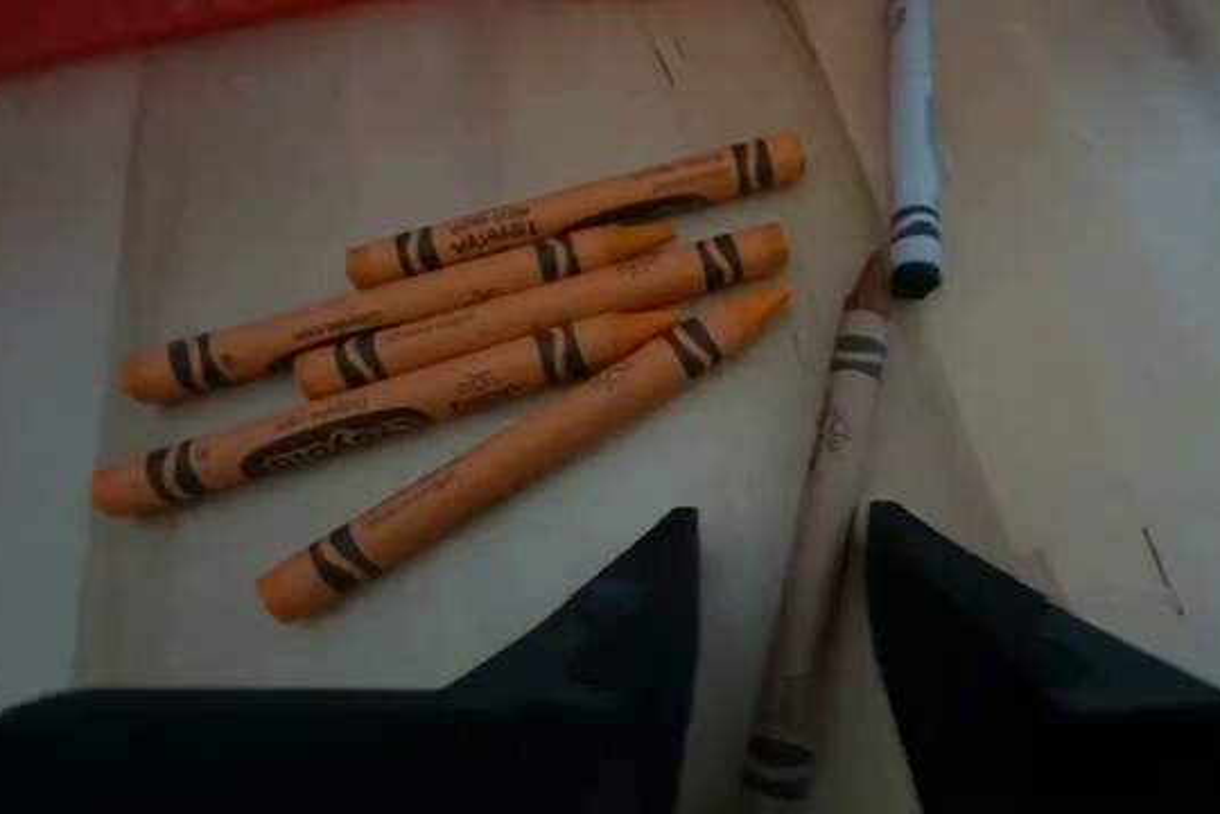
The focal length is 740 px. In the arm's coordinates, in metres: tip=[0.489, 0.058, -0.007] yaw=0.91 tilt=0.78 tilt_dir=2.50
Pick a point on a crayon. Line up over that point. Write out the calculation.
Crayon: pixel (398, 530)
Where the gripper would land: (784, 536)
Offset right in the picture ≈ -0.056 m
Offset up in the picture ≈ -0.001 m
Picture right, in the arm's axes = (cos(yaw), sin(yaw)) = (cos(0.91), sin(0.91)) = (0.614, 0.790)
Picture up, in the arm's axes = (-sin(yaw), cos(yaw)) = (-0.790, 0.614)
Move = offset right * picture right + offset up * picture up = -0.056 * (0.614, 0.790) + (-0.001) * (-0.790, 0.614) = (-0.034, -0.045) m
Target = tip + move = (0.489, 0.058) + (-0.034, -0.045) = (0.455, 0.013) m
Length of the move = sqrt((-0.034)^2 + (-0.045)^2) = 0.056 m
Lined up before moving (within 0.02 m)? 0.056 >= 0.02, so no
